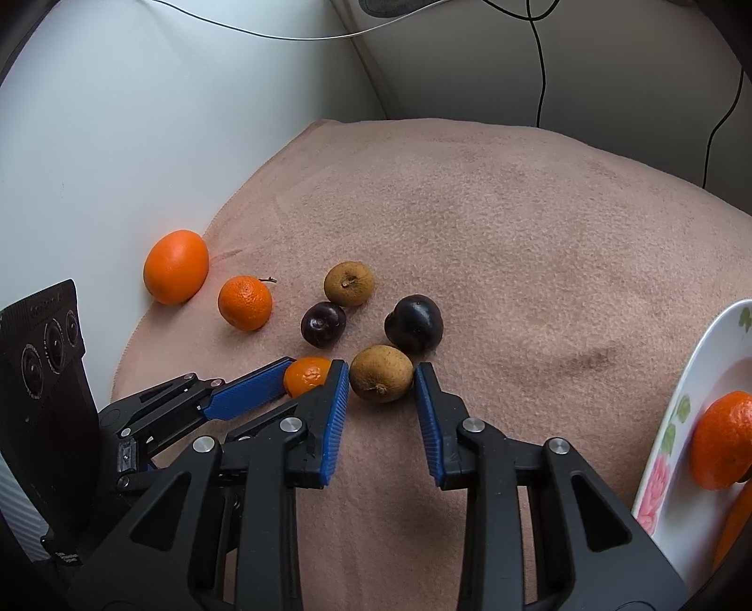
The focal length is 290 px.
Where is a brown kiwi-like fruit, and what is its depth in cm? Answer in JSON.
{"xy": [379, 372], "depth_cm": 11.4}
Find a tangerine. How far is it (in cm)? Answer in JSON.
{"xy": [309, 372], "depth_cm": 13.2}
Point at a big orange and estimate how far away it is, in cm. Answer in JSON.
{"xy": [176, 268], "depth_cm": 21.3}
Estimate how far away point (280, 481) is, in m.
0.06
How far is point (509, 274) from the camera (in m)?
0.14
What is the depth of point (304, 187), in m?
0.25
